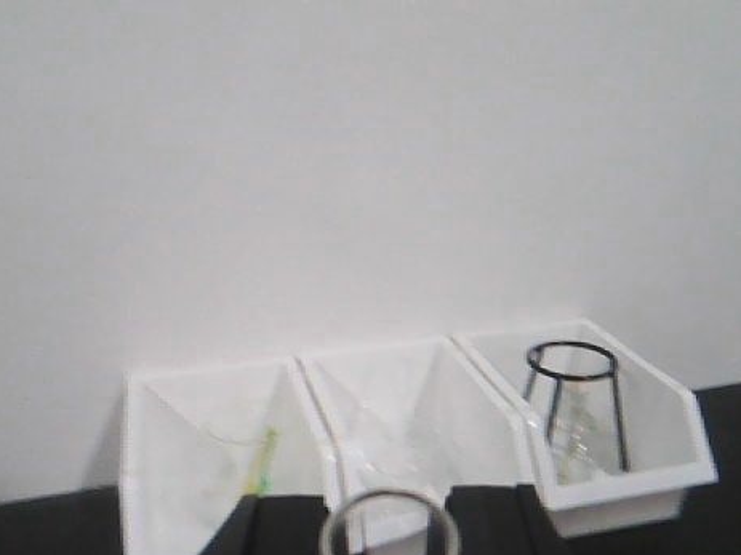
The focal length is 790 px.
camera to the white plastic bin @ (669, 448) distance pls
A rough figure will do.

28 inches

